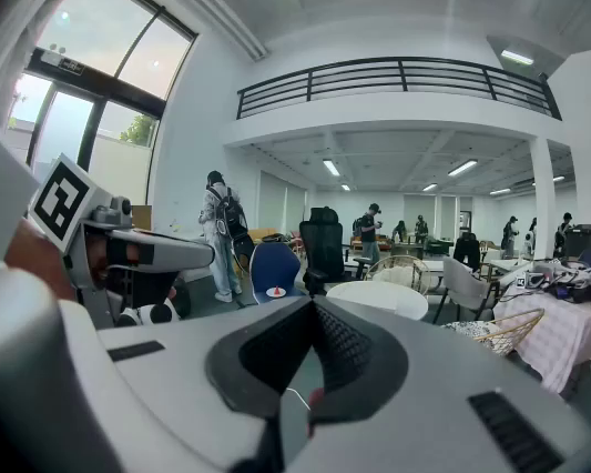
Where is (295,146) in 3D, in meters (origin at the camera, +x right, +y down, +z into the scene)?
(-0.034, -1.962, 3.340)

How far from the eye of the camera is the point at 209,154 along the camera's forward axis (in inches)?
104.07

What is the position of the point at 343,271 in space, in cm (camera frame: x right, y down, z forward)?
(49.1, 37.2, 170.3)

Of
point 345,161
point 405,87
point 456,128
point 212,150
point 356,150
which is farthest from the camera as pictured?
point 345,161

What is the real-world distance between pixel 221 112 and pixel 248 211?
85.61 inches

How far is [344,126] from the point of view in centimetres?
192.6

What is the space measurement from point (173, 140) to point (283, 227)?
3.815 meters

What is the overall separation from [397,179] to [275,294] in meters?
4.998

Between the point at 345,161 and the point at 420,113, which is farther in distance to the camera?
the point at 345,161

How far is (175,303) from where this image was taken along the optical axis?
139.6cm

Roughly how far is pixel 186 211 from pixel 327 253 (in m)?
2.293

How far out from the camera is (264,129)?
240.1 cm

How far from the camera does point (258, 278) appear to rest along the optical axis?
134.8 cm

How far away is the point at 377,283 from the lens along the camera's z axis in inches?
37.75

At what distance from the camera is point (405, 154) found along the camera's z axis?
3030 millimetres

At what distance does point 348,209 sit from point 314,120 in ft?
12.685

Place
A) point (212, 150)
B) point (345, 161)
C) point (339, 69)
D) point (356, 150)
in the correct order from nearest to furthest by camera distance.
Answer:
1. point (339, 69)
2. point (212, 150)
3. point (356, 150)
4. point (345, 161)

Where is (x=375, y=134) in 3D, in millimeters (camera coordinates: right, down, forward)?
(1410, -1813, 2458)

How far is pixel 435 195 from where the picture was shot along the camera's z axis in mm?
4380

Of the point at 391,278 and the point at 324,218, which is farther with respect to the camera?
the point at 391,278

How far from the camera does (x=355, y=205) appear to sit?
5.362 m

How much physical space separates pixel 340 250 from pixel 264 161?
3.323 meters

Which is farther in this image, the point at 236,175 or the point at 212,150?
the point at 236,175
